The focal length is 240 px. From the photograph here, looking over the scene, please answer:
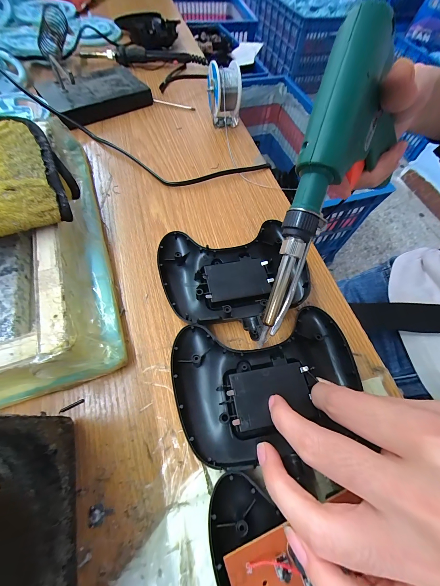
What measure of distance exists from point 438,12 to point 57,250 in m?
2.37

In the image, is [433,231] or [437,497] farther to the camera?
[433,231]

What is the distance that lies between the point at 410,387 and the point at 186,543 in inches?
8.92

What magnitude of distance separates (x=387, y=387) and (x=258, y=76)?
1501 mm

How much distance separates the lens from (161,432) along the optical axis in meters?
0.16

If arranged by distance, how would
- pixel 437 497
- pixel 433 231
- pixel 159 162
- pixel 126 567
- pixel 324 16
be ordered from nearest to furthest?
pixel 437 497
pixel 126 567
pixel 159 162
pixel 433 231
pixel 324 16

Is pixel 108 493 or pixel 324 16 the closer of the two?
pixel 108 493

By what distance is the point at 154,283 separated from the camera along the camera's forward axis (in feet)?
0.70

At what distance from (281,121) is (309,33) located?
1194 mm

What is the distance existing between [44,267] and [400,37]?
2516 millimetres

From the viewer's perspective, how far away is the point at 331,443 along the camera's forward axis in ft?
0.34

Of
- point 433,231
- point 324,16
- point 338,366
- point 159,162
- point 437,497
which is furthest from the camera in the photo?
point 324,16

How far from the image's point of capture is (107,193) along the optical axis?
26.1 cm

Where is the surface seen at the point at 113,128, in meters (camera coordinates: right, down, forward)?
(-0.140, -0.217, 0.320)

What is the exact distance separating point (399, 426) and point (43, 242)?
23.0 cm

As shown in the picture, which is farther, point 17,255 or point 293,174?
point 293,174

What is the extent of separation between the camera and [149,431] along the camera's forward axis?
0.16m

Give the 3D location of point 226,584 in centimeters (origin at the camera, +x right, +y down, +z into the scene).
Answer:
(0.3, 13.8, 11.5)

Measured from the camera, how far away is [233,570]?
0.370 ft

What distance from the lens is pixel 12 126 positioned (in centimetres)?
21.0

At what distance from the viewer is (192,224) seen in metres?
0.24

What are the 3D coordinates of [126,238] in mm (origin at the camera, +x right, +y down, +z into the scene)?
(-90, -52, 233)

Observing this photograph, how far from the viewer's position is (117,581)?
12.6cm
